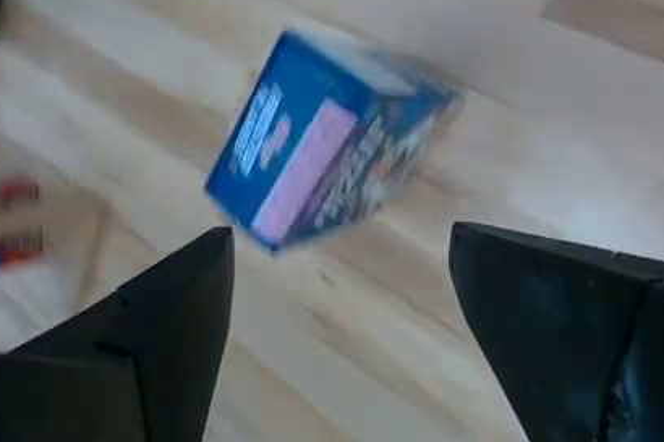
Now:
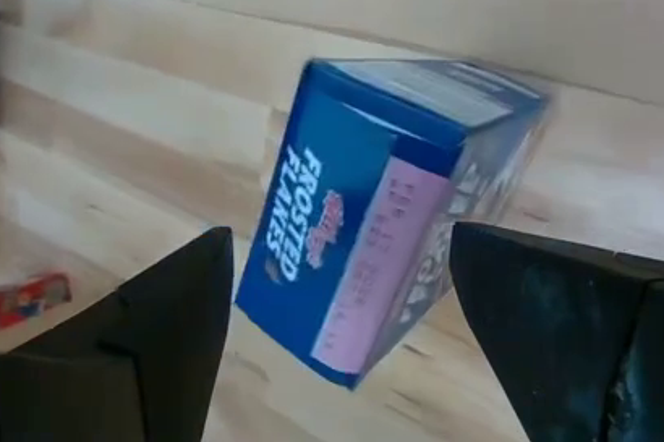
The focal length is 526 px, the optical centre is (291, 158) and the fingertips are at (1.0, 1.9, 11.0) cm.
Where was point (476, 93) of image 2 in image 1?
[399, 77]
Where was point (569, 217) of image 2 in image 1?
[463, 192]
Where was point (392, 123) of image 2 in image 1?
[337, 82]
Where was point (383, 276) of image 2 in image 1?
[310, 180]
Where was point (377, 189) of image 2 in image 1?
[317, 121]
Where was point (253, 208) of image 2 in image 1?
[221, 137]
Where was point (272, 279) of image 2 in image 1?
[233, 174]
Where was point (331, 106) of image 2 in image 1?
[295, 60]
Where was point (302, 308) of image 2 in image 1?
[249, 194]
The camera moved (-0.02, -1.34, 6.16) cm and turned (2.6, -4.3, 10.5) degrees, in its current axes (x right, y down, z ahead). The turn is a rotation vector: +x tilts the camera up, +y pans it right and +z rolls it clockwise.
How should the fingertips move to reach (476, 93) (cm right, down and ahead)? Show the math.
Same point in image 1: (399, 77)
Lens distortion: small
Corrected for the turn = (399, 77) rotated by (-2.6, 4.3, -10.5) degrees = (425, 78)
Parallax in x = 425 - 476 = -51 px
Pixels from centre = 425 - 291 = 134 px
Depth = (focal length * move right - pixels from centre * move ahead) / parallax = (526 * (-0.02) - 134 * 6.16) / (-51) = (-10.52 - 825.44) / (-51) = -835.96 / (-51) = 16.4 cm
Right of the camera = (x - centre x) * depth / focal length = (476 - 291) * 16.4 / 526 = 5.8 cm
Down from the camera = (y - centre y) * depth / focal length = (93 - 158) * 16.4 / 526 = -2.0 cm
From the fingertips = (right, down, depth) - fingertips = (5.8, -2.0, 16.4) - (1.0, 1.9, 11.0) = (4.8, -3.9, 5.4) cm
Between the fingers? no
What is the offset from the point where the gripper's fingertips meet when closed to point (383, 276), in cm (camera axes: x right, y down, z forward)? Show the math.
Same point in image 1: (310, 180)
Lens distortion: small
Corrected for the turn = (310, 180) rotated by (-2.6, 4.3, -10.5) degrees = (356, 197)
Parallax in y = 197 - 276 = -79 px
Pixels from centre = 197 - 158 = 39 px
Depth = (focal length * move down - pixels from centre * move ahead) / parallax = (526 * (-1.34) - 39 * 6.16) / (-79) = (-704.84 - 240.24) / (-79) = -945.08 / (-79) = 12.0 cm
Right of the camera = (x - centre x) * depth / focal length = (383 - 291) * 12.0 / 526 = 2.1 cm
Down from the camera = (y - centre y) * depth / focal length = (276 - 158) * 12.0 / 526 = 2.7 cm
From the fingertips = (right, down, depth) - fingertips = (2.1, 2.7, 12.0) - (1.0, 1.9, 11.0) = (1.1, 0.8, 1.0) cm
Between the fingers? maybe
